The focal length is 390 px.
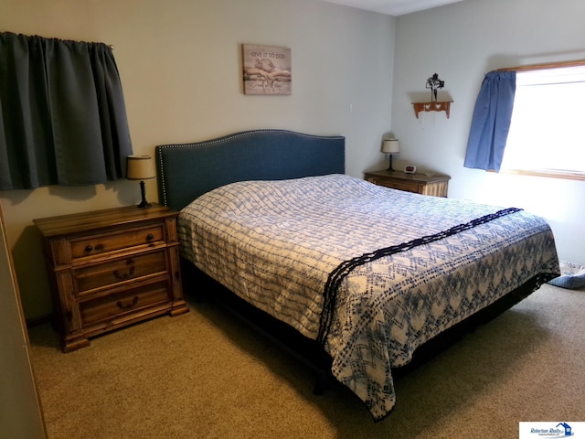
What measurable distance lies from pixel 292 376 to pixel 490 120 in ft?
10.1

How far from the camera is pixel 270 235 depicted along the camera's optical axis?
235 centimetres

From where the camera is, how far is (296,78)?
3744mm

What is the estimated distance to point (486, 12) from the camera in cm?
368

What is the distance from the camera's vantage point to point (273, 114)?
3666 mm

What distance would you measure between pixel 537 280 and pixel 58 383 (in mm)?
3108

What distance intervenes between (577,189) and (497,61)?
1375 mm

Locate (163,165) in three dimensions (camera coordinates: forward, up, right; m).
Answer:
(3.04, 0.42, -1.00)

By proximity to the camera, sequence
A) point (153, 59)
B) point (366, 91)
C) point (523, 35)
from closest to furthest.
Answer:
point (153, 59)
point (523, 35)
point (366, 91)

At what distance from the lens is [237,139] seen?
3.37 metres

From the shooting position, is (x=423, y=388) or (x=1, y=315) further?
(x=423, y=388)

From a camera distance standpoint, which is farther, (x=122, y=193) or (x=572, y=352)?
(x=122, y=193)

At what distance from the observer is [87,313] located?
8.15 feet

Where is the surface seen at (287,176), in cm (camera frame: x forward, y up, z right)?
(377, 42, -5)

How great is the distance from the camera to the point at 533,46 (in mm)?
3436

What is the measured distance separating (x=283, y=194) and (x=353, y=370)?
1788 millimetres

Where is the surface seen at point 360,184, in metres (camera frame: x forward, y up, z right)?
(3.73, 0.34, 0.65)

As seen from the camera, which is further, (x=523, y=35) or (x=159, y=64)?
(x=523, y=35)

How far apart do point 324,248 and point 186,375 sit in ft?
3.44

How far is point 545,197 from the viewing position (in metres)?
3.60

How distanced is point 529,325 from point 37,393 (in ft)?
9.32

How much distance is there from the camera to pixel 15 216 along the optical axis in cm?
254

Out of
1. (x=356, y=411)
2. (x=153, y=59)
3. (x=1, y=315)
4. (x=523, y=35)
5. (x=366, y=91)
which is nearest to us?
(x=1, y=315)
